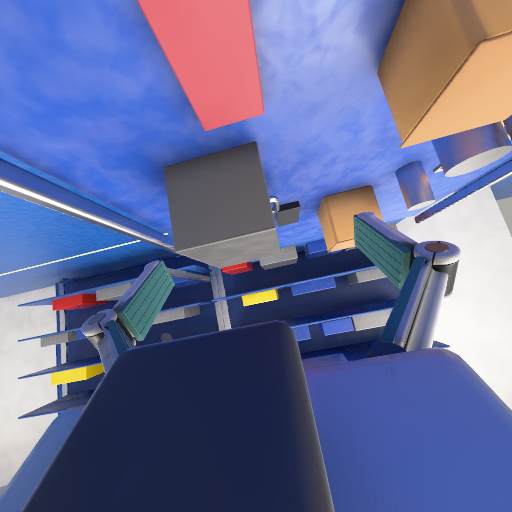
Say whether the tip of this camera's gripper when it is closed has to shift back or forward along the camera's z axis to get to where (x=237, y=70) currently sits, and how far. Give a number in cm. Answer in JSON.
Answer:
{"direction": "forward", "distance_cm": 2.3}

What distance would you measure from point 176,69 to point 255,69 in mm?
67

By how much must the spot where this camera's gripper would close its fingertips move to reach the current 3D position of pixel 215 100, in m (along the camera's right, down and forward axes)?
(-0.041, -0.148, 0.047)

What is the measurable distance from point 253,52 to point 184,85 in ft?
0.213

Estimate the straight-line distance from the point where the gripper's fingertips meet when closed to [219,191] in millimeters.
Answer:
167

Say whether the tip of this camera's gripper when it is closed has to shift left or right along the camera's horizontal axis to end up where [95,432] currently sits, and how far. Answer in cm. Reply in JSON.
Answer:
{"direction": "left", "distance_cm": 2.1}

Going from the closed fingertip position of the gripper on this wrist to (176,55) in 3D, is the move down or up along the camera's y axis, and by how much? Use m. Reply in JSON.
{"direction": "up", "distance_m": 0.152}

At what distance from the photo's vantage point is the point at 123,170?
31.8 cm

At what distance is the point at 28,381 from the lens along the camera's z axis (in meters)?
4.245

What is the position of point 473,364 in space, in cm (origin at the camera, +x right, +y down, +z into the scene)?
(316.4, 157.8, 328.1)

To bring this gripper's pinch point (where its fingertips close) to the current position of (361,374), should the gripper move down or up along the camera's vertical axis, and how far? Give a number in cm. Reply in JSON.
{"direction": "down", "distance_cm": 2.8}

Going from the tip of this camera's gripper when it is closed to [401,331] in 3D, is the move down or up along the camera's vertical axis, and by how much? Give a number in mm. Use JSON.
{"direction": "down", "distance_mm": 27}

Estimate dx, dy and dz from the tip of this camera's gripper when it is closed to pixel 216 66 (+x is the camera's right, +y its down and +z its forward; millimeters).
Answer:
(-34, -155, 16)

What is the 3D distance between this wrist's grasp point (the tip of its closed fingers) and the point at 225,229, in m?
0.135

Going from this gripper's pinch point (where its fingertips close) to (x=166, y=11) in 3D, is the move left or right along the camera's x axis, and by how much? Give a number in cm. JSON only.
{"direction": "left", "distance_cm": 6.0}

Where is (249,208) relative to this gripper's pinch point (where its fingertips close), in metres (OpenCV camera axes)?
(-0.010, -0.059, 0.125)

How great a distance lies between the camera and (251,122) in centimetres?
27.9

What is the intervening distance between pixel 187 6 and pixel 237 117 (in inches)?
3.97

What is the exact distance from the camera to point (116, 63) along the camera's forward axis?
188 millimetres

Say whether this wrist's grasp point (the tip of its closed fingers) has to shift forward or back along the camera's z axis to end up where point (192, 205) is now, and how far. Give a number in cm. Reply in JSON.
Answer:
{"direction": "forward", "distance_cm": 13.8}
